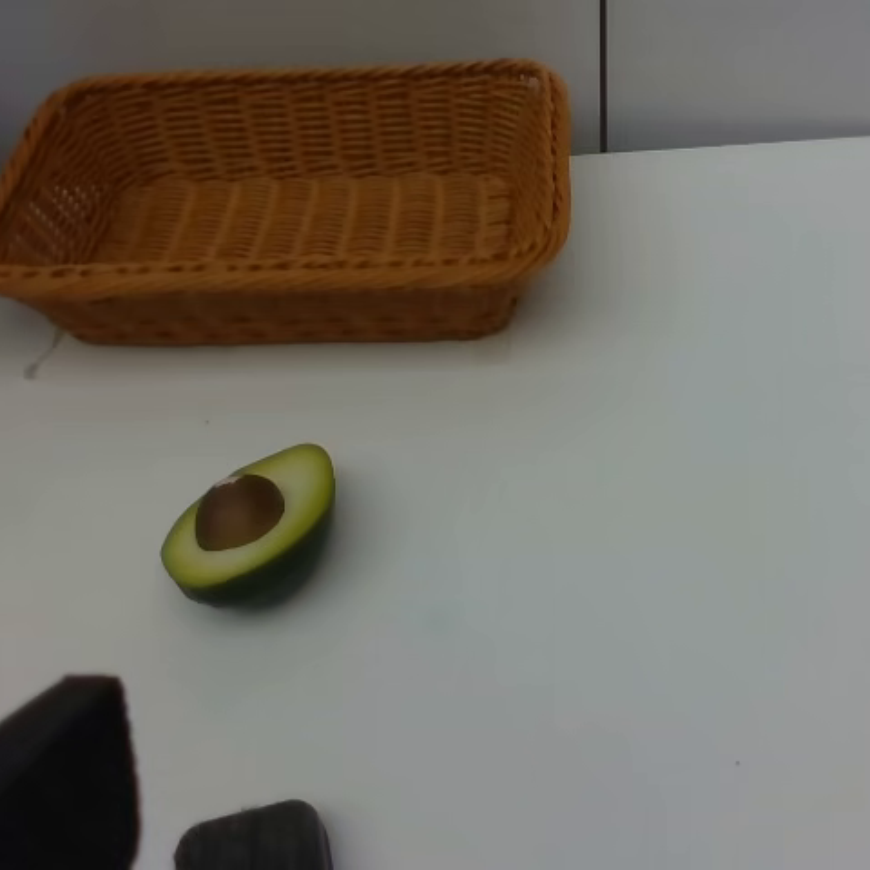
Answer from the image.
With the gripper opened to 0.034 m, will the halved avocado fit between the fingers? True or false? Answer: false
